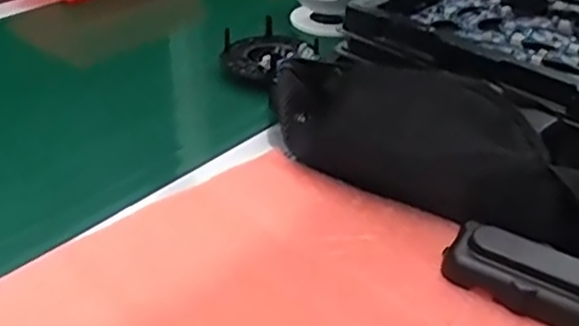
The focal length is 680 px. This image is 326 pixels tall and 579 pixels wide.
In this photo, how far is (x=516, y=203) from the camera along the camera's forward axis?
0.46 metres

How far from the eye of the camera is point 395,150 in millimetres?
500

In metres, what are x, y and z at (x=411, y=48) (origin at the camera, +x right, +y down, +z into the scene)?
(0.105, -0.099, 0.584)

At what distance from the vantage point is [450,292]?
1.407 feet

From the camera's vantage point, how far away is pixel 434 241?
467 millimetres

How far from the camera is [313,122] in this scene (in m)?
0.55

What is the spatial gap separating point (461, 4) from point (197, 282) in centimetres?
41.6

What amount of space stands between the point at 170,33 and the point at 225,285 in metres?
0.76

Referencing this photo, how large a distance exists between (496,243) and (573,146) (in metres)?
0.13

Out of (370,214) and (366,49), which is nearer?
(370,214)

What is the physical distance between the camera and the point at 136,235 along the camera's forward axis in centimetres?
46.4

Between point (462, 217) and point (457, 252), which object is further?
point (462, 217)

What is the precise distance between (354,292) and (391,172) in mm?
108

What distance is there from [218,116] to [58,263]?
0.75 m

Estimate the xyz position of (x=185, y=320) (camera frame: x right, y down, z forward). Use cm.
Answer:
(-6.2, 9.4, 40.1)

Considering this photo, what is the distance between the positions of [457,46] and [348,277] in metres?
0.22

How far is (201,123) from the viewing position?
1.19 metres

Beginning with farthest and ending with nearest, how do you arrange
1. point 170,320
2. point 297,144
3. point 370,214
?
point 297,144 → point 370,214 → point 170,320

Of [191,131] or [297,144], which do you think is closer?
[297,144]

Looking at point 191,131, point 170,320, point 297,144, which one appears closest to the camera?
point 170,320

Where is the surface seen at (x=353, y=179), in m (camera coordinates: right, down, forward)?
(0.049, 0.013, 0.522)

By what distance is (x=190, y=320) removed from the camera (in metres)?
0.40

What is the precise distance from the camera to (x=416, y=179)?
49.0cm
